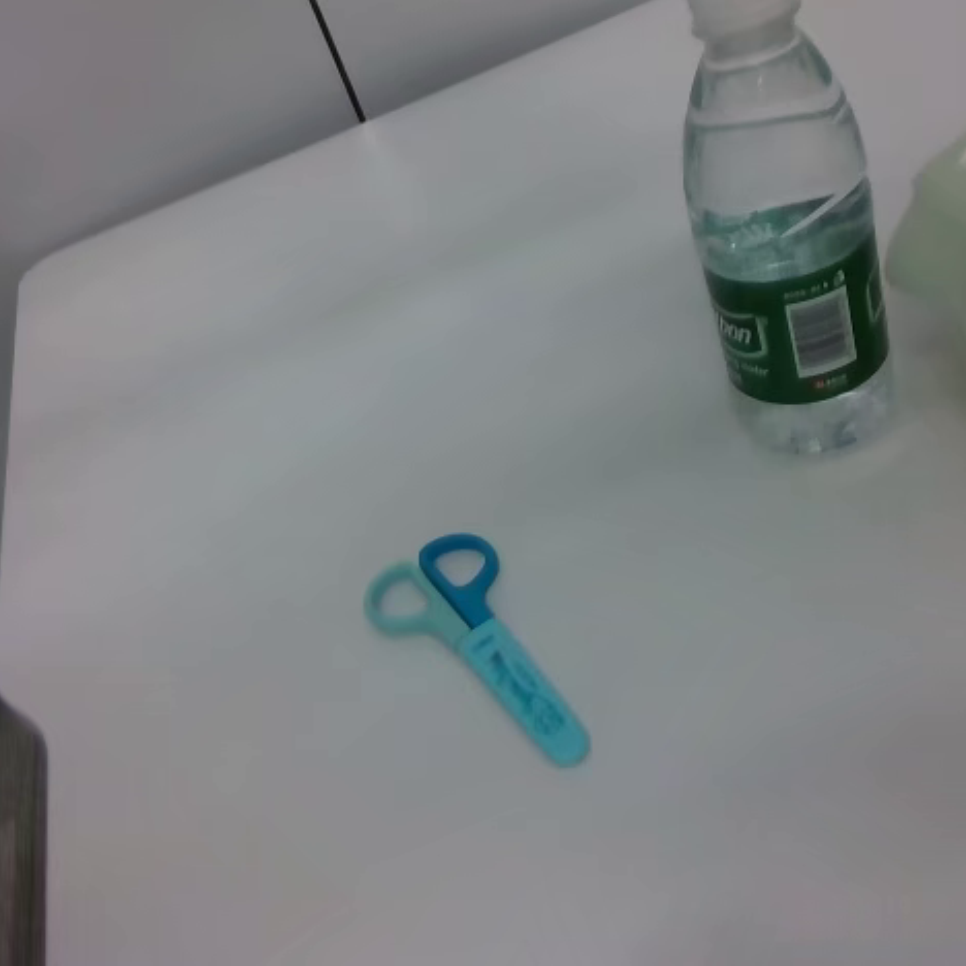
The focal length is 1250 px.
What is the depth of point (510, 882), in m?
0.365
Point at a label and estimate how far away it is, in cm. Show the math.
Location: (803, 337)
Opposite edges: (722, 345), (884, 310)
Size in pixels = √((884 − 722)² + (345 − 310)²) = 166 px
True size ≈ 5.6 cm
Distance = focal length × true size ÷ size in pixels = 1250 × 5.6 ÷ 166 = 42.2 cm
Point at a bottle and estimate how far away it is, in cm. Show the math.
Location: (777, 186)
Opposite edges: (692, 223), (869, 198)
Size in pixels = √((869 − 692)² + (223 − 198)²) = 179 px
True size ≈ 5.7 cm
Distance = focal length × true size ÷ size in pixels = 1250 × 5.7 ÷ 179 = 39.8 cm
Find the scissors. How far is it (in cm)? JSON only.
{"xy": [455, 616], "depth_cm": 44.4}
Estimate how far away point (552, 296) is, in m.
0.596
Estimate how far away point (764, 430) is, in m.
0.462
